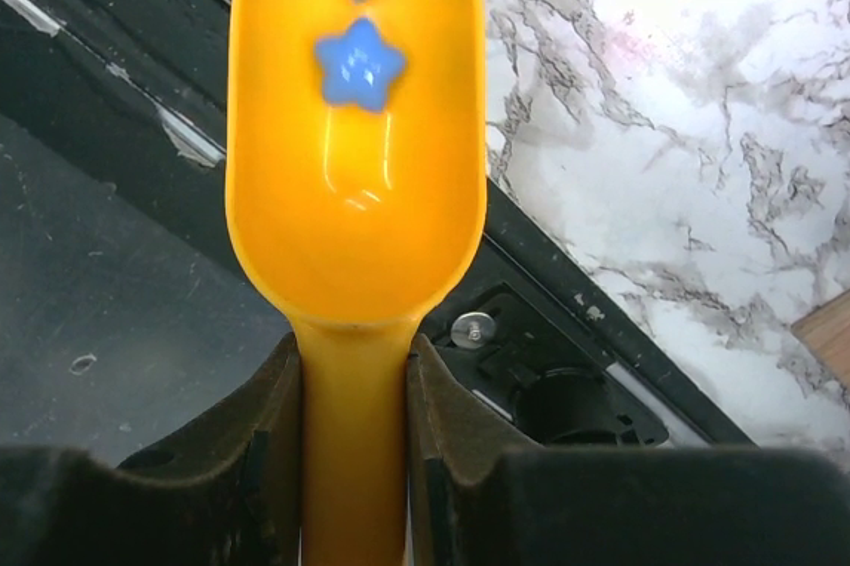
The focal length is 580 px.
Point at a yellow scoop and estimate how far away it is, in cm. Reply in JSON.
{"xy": [356, 206], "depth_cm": 13.7}
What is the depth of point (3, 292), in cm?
36.9
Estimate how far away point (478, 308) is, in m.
0.376
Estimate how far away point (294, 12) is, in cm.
13.8
